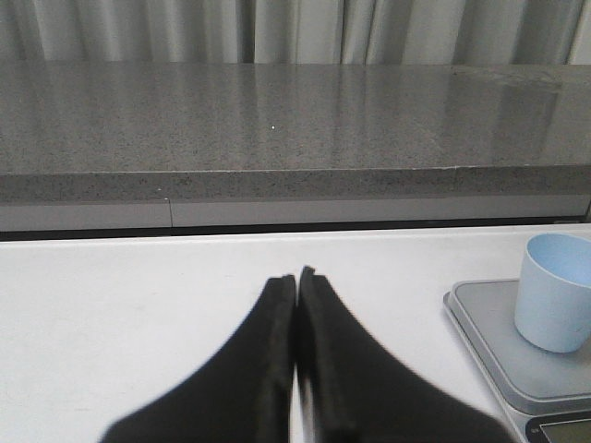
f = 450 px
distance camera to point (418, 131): 0.702 metres.
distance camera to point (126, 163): 0.574 metres.
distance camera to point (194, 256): 0.566 metres.
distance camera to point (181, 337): 0.449 metres.
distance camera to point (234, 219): 0.607 metres.
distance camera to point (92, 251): 0.569 metres.
